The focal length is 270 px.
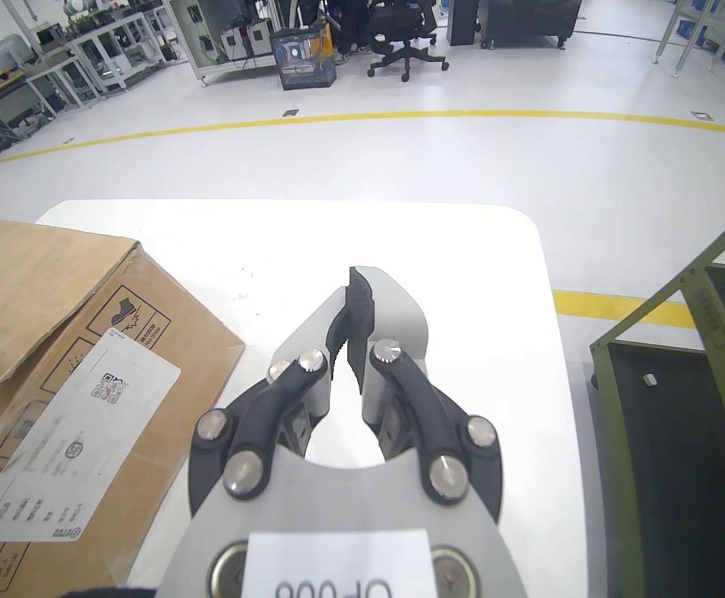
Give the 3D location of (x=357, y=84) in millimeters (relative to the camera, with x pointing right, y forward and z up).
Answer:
(53, 2279, 1787)

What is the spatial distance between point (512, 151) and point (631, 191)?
59.5 centimetres

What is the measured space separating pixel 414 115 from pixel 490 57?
1295 mm

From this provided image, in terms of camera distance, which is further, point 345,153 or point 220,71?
point 220,71

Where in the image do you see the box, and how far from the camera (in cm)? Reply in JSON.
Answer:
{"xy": [85, 317], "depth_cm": 15.6}

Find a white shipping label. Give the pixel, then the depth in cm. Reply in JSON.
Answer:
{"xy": [85, 425], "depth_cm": 16.4}

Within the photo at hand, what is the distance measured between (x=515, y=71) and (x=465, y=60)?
19.00 inches

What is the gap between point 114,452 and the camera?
183 mm

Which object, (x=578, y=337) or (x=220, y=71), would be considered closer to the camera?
(x=578, y=337)

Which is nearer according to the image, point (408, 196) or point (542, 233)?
point (542, 233)

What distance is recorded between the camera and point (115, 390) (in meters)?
0.180

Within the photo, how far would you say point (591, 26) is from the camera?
2502 mm

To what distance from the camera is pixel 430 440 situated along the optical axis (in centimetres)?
6.5

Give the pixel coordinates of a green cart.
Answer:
(651,396)

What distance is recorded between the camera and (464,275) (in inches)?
12.22

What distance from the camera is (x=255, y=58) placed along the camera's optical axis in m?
2.608

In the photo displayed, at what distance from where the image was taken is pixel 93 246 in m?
0.184

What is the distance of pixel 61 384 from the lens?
14.8cm

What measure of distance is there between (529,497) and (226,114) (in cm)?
299.3

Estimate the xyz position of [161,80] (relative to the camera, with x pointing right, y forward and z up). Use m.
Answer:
(-2.550, 3.443, 2.832)
